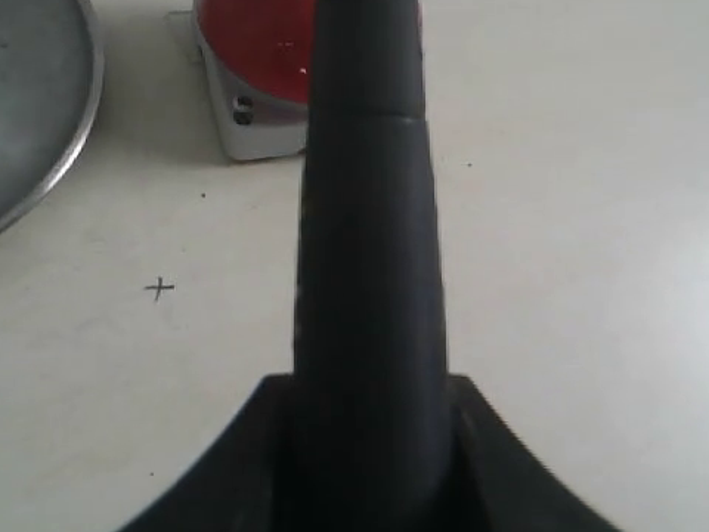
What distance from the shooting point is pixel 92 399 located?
24.8cm

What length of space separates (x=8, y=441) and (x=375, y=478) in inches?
7.55

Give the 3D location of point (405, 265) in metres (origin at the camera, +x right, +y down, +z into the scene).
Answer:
(0.006, 0.000, 0.090)

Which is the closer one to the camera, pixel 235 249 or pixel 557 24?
pixel 235 249

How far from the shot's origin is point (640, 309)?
1.038 feet

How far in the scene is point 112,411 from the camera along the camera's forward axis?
247mm

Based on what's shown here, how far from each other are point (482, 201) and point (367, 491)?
0.251 meters

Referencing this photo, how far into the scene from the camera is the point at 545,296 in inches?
12.12

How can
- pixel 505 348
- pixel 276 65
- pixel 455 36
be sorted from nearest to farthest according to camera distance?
pixel 276 65 < pixel 505 348 < pixel 455 36

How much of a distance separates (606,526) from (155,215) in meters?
0.235

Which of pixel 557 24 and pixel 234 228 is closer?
pixel 234 228

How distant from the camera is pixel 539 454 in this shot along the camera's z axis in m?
0.276

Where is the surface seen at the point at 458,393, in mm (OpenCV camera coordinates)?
(15, 19, 106)

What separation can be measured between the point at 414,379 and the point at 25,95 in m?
0.255

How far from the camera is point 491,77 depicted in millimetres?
358

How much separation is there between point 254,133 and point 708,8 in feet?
0.986

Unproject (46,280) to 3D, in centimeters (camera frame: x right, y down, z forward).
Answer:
(-10.9, 0.5, 26.2)

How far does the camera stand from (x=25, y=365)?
247mm

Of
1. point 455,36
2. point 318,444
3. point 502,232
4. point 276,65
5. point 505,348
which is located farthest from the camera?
point 455,36

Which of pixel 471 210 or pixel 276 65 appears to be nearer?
pixel 276 65

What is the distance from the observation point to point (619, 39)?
0.393 meters

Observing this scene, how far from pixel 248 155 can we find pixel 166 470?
0.125 metres

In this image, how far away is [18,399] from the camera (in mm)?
242
